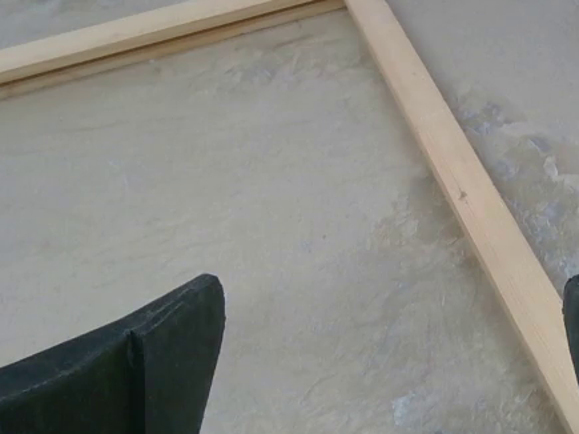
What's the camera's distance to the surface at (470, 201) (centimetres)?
That's 24.2 centimetres.
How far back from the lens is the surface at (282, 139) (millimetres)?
Roughly 299 millimetres.
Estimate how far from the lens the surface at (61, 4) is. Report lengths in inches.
About 15.8 inches from the camera.
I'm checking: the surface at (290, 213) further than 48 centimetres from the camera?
nope
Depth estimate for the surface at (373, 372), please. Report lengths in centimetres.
I'd estimate 22.1 centimetres.
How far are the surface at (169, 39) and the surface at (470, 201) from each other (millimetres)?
Looks like 206 millimetres.
